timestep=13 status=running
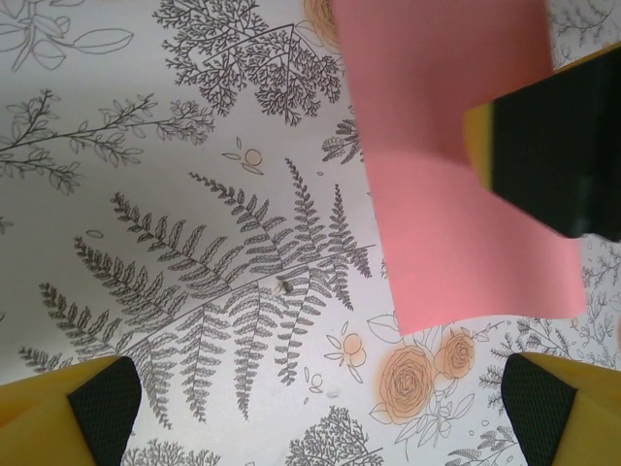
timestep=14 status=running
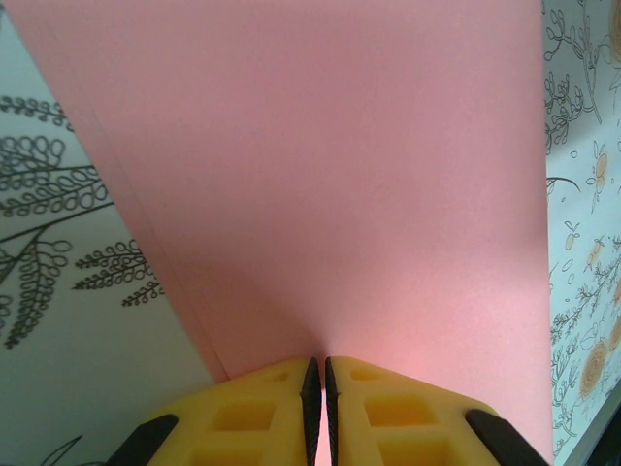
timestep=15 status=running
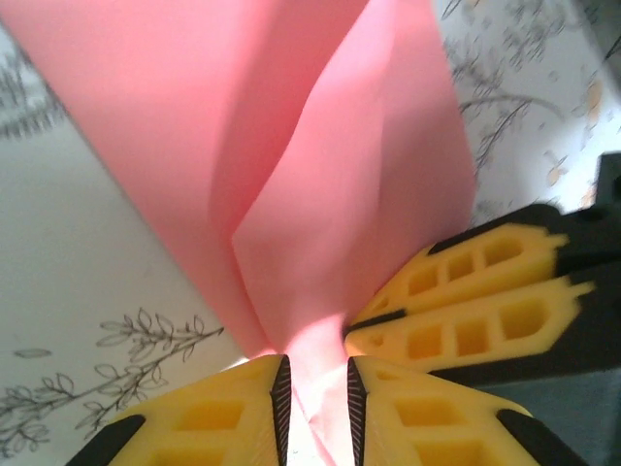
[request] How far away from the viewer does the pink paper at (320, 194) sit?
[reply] 10.0 cm
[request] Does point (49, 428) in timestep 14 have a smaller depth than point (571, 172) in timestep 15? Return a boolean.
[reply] True
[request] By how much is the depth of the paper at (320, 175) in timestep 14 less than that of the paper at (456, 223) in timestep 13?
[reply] 10.9 cm
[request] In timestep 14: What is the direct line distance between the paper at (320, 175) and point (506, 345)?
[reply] 12.1 cm
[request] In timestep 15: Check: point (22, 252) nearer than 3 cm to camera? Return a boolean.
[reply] False
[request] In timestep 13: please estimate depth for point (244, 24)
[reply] 16.4 cm
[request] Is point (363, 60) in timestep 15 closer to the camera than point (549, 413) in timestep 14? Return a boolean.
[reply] True
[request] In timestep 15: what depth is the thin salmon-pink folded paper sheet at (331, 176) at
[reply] 10.1 cm
